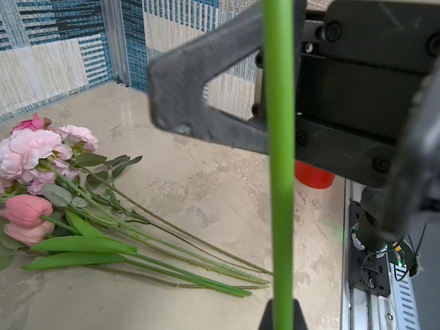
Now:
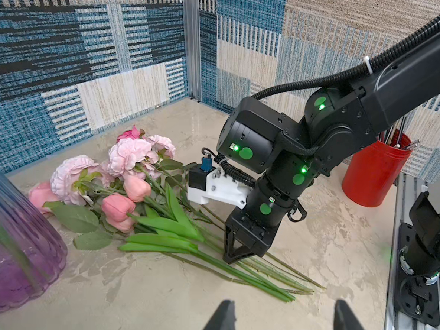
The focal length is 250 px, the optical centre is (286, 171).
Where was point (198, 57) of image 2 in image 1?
[122, 34]
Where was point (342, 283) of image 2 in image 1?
[298, 269]
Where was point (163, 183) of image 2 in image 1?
[83, 183]
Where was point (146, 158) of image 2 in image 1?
[55, 154]
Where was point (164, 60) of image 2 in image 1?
[75, 35]
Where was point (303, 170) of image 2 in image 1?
moved
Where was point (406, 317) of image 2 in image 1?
[361, 292]
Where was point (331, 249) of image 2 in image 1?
hidden
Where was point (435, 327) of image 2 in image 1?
[386, 297]
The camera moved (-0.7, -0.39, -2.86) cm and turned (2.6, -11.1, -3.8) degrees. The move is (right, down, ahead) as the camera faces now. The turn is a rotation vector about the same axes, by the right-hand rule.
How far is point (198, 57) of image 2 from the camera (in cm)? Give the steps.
Same point in image 1: (122, 34)
Lens distortion: small, but non-square pixels can throw off triangulation
Depth by eye ≈ 83.6 cm
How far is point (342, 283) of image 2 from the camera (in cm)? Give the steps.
Same point in image 1: (298, 269)
Lens distortion: small, but non-square pixels can throw off triangulation
Depth by eye ≈ 42.9 cm
